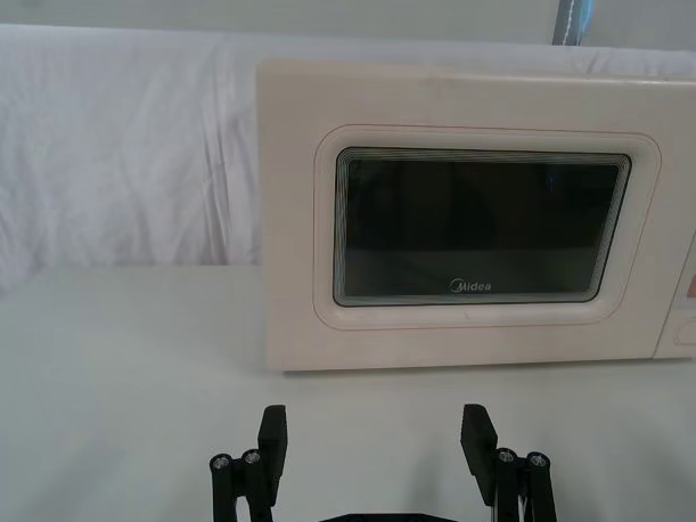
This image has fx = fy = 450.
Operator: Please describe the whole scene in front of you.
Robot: A pale pink Midea microwave with a dark window sits on a white surface. Behind it hangs or stands a wrinkled white cloth, and the two black fingers of my gripper reach in from the bottom of the view.
Operator: Give me the range from the camera to the door seen at (459, 321). Use inches. A rough figure will do.
Robot: 15 in.
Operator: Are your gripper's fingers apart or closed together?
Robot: The gripper's fingers are spread apart.
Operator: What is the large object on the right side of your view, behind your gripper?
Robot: A microwave oven
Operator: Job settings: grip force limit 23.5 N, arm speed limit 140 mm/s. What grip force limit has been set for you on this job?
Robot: 23.5 N
